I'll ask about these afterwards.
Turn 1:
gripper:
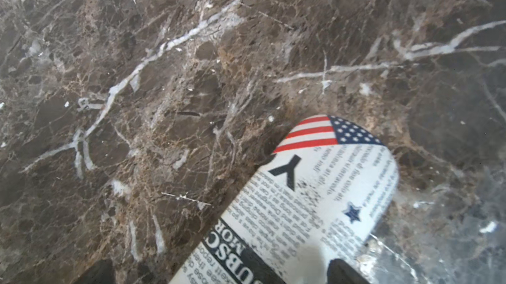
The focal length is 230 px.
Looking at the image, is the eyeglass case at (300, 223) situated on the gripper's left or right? Right.
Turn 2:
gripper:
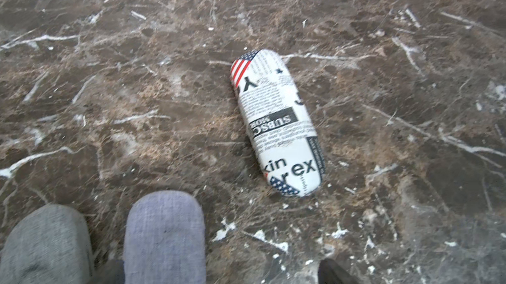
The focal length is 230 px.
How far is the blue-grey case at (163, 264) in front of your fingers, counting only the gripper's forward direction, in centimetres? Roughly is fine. Roughly 5 centimetres.
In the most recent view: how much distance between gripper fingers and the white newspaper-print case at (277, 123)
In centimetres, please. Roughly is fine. Roughly 15 centimetres.
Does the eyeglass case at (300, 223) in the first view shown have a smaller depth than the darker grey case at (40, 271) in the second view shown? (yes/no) Yes.
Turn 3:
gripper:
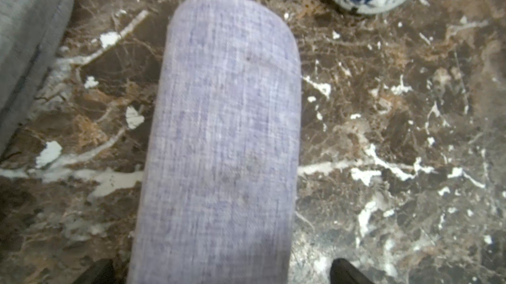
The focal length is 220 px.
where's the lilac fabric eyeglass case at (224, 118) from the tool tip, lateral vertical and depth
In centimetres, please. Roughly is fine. 0 centimetres right, 6 centimetres up, 1 centimetre forward.
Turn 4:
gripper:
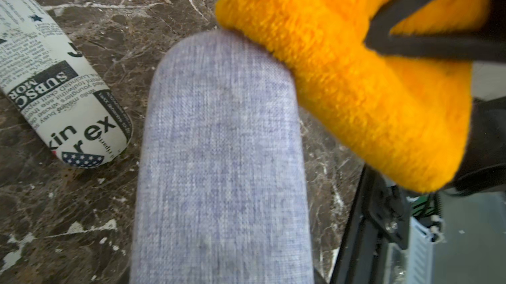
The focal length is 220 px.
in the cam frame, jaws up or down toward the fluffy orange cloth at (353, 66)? Up.
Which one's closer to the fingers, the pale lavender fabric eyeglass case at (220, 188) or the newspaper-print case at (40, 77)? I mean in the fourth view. The pale lavender fabric eyeglass case.
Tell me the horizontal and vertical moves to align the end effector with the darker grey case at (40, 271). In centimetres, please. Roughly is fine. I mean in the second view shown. 13 centimetres left, 6 centimetres down.
